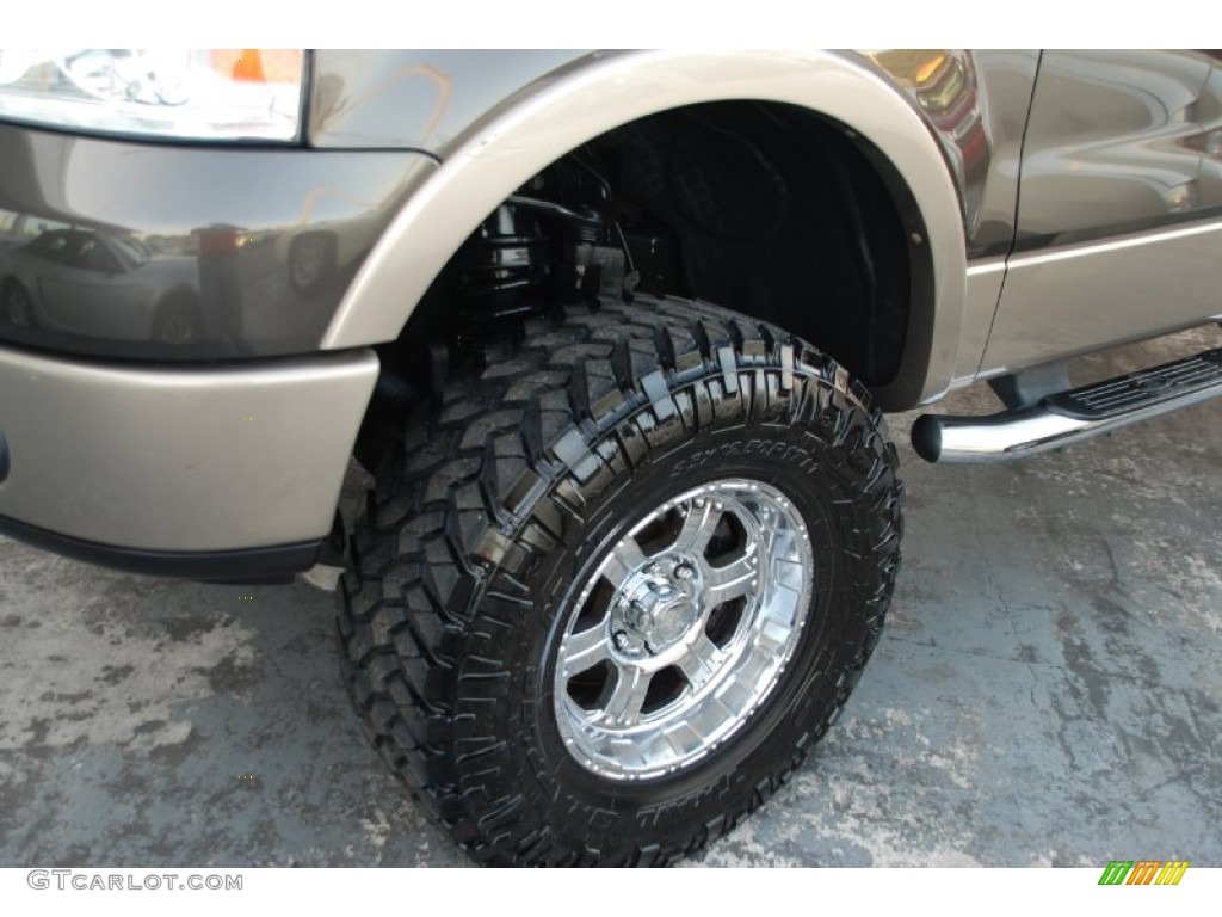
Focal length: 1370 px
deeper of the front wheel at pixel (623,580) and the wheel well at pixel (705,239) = The wheel well.
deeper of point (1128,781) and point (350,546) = Point (1128,781).
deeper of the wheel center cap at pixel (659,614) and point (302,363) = The wheel center cap at pixel (659,614).
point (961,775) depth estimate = 8 feet.
